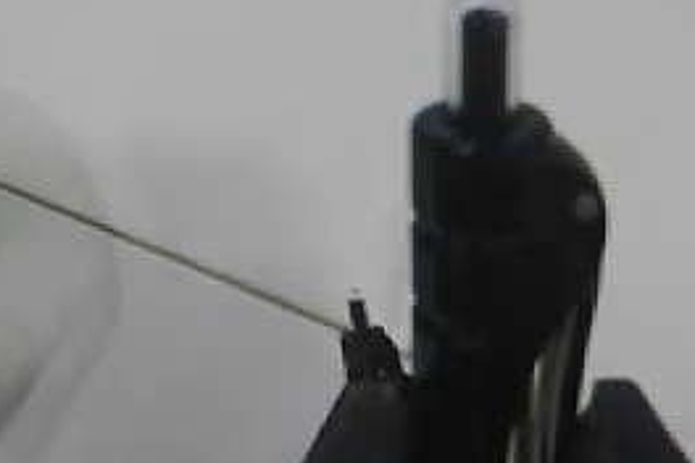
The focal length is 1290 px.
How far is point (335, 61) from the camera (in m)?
0.52
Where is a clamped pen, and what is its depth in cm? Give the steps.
Location: (506, 238)
Opposite edges: (411, 401), (577, 401)
Span in the image = 577 − 411 = 166 px
True span ≈ 1.4 cm
Distance from the camera = focal length × true span ÷ span in the image = 1290 × 1.4 ÷ 166 = 10.9 cm
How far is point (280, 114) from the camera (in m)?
0.50
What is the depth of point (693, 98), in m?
0.54
